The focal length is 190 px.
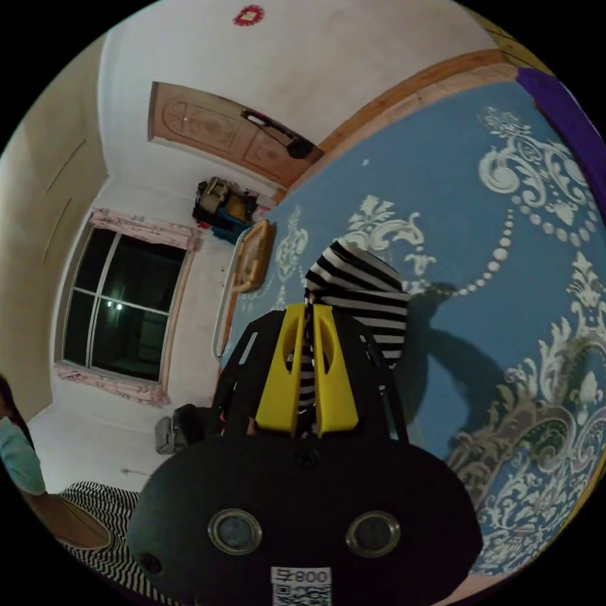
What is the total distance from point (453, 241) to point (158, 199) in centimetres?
454.7

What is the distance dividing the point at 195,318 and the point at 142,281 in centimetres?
134.9

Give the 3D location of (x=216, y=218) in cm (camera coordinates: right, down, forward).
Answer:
(-155.8, -154.8, 312.3)

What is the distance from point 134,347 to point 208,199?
3.06 m

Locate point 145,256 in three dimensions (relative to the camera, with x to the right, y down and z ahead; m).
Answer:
(-3.091, -0.950, 2.996)

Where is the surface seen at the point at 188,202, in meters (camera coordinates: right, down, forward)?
(-2.313, -2.063, 3.231)

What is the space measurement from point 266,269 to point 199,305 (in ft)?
9.51

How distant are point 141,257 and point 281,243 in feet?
12.26

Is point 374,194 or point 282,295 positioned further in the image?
point 282,295

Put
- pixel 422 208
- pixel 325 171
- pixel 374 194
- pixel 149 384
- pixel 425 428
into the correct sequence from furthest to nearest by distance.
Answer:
pixel 149 384
pixel 325 171
pixel 374 194
pixel 422 208
pixel 425 428

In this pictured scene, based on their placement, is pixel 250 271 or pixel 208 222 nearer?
pixel 250 271

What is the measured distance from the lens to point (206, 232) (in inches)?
137.09

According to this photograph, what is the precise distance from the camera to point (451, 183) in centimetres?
28.0

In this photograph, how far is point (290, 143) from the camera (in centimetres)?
213.3

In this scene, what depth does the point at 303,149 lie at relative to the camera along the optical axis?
2.13m

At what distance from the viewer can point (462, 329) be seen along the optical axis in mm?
240

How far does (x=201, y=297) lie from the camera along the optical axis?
10.936 feet

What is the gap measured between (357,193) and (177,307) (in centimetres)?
359.6

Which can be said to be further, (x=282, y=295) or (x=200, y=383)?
(x=200, y=383)

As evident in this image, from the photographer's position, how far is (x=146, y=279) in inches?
118.33

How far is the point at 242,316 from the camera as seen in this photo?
1.13 m

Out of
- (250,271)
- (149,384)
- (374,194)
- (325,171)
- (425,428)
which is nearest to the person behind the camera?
(425,428)

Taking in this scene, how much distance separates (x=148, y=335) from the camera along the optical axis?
116.84 inches
